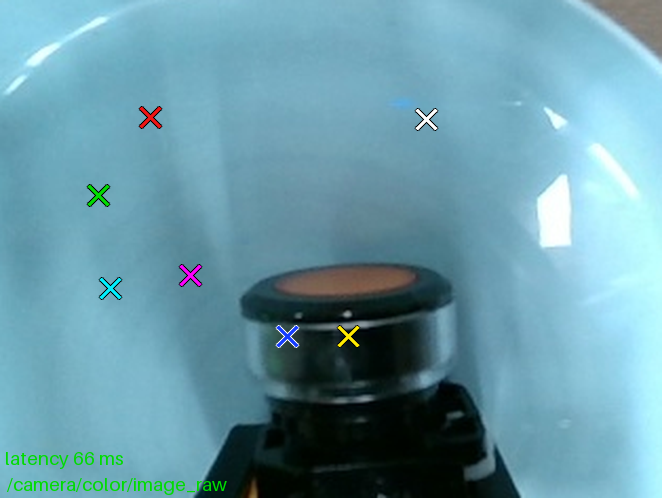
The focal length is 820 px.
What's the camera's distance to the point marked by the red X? 146 mm
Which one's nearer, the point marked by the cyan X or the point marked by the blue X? The point marked by the blue X
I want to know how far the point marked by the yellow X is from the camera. 124 mm
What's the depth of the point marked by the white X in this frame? 140 mm
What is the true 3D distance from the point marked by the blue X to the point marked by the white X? 44 mm
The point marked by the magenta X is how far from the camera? 154 mm
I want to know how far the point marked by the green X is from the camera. 151 mm
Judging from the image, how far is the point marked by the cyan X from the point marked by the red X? 33 mm
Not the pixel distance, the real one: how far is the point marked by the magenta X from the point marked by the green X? 22 mm
